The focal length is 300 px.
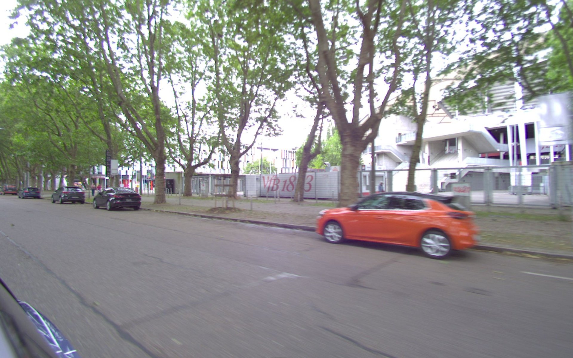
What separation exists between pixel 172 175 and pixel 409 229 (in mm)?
43836

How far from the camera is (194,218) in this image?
579 inches

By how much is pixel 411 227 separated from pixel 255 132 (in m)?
28.1

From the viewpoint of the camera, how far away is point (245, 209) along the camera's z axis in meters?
17.8

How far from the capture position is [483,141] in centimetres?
5409

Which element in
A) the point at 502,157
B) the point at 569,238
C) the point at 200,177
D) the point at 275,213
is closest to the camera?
the point at 569,238

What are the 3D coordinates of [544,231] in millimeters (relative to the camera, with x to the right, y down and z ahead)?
(8299, 1649, 9418)

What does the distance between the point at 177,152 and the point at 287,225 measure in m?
32.5

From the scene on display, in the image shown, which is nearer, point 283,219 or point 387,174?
point 283,219

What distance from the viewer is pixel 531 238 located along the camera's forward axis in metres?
8.05

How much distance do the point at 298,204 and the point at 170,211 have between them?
853 centimetres

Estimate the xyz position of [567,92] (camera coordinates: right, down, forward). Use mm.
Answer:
(6788, -1975, 7089)

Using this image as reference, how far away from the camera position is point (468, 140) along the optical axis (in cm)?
5556

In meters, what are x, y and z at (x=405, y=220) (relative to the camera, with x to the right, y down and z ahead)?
(2.83, 0.94, 6.81)

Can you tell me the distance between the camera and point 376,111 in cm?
1092

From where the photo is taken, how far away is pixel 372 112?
10954 mm

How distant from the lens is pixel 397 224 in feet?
22.8

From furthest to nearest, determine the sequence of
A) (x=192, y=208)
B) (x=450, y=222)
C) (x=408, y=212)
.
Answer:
(x=192, y=208) > (x=408, y=212) > (x=450, y=222)

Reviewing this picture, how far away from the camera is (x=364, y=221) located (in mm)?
7503

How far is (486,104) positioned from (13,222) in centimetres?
2824

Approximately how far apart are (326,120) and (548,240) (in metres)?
21.6

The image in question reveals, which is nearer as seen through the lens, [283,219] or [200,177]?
[283,219]

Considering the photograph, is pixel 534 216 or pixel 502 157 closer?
pixel 534 216
